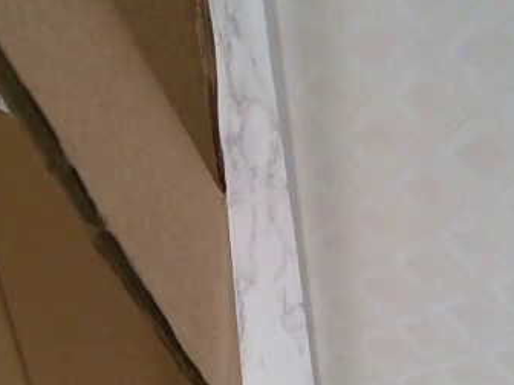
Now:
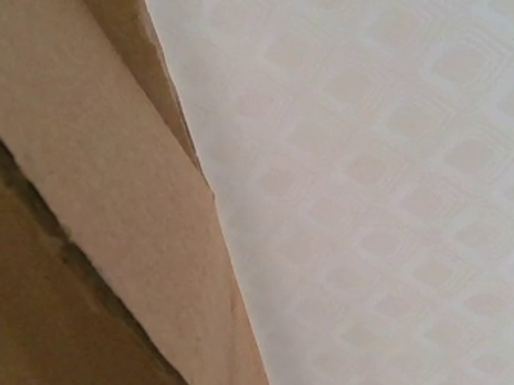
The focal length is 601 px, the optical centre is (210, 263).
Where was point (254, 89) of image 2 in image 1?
[377, 26]
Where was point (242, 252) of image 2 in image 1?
[321, 207]
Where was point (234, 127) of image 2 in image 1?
[344, 66]
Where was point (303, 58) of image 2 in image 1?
[444, 1]
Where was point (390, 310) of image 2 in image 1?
[467, 318]
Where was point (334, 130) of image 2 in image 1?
[458, 98]
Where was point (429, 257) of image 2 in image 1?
out of view
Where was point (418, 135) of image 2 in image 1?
out of view
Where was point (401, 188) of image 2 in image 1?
out of view
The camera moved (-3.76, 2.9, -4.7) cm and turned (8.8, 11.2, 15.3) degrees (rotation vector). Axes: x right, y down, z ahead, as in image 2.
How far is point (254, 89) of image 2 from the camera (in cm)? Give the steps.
Match in image 1: (377, 26)
Lens distortion: small
With the camera's turn undone = (377, 26) rotated by (-8.8, -11.2, -15.3) degrees = (201, 113)
Shift in x = 201 - 254 = -53 px
Pixels from centre = 201 - 210 = -9 px
Depth = (focal length * move right - pixels from centre * move ahead) / shift = (601 * (-3.76) - (-9) * (-4.7)) / (-53) = (-2259.76 - 42.3) / (-53) = -2302.06 / (-53) = 43.4 cm
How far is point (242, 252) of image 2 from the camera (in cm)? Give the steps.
Match in image 1: (321, 207)
Lens distortion: small
With the camera's turn undone = (321, 207) rotated by (-8.8, -11.2, -15.3) degrees = (197, 288)
Shift in x = 197 - 242 = -45 px
Pixels from centre = 197 - 210 = -13 px
Depth = (focal length * move right - pixels from centre * move ahead) / shift = (601 * (-3.76) - (-13) * (-4.7)) / (-45) = (-2259.76 - 61.1) / (-45) = -2320.86 / (-45) = 51.6 cm
